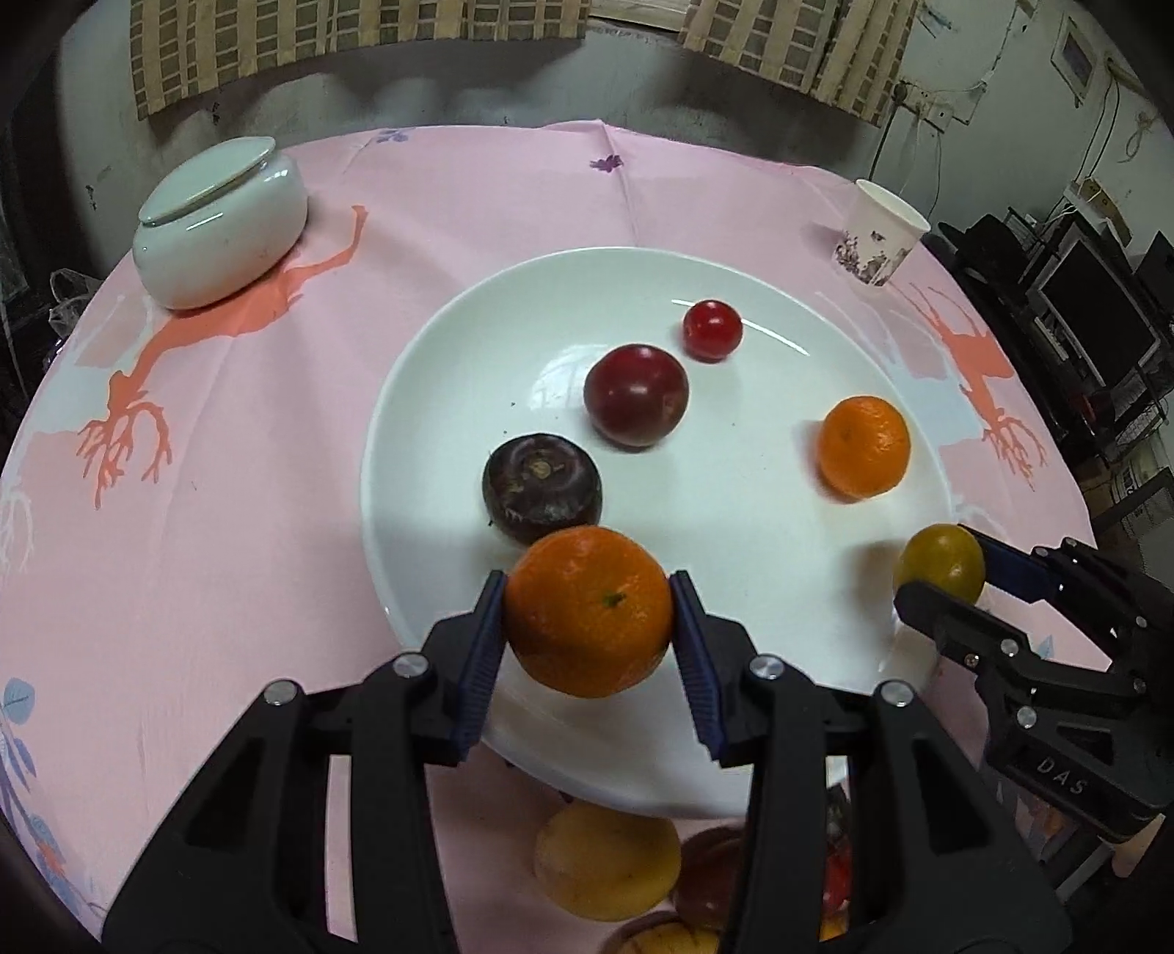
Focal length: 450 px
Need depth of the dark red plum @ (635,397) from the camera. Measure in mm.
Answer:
164 millimetres.
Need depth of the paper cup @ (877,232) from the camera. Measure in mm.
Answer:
264 millimetres.
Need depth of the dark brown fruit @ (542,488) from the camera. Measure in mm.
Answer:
148 millimetres.
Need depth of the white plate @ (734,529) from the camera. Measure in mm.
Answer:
177 millimetres.
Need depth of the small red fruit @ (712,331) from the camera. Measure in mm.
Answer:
208 millimetres.
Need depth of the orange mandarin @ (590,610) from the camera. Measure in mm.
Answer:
97 millimetres.
